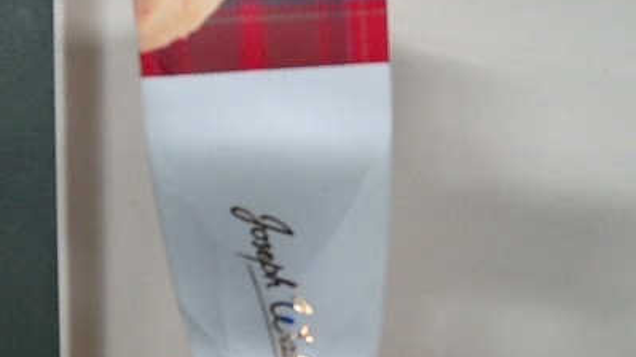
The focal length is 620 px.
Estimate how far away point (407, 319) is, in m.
0.189
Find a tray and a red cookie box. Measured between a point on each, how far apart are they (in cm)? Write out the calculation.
Tray: at (606, 133), depth: about 18.3 cm
Red cookie box: at (273, 214), depth: about 9.6 cm
Gap across the image: about 9.5 cm
Depth gap = 18.3 - 9.6 = 8.7 cm
Straight-line distance = sqrt(gap across the image^2 + depth gap^2) = sqrt(9.5^2 + 8.7^2) = 12.9 cm
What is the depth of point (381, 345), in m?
0.190
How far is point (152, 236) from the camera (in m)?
0.182
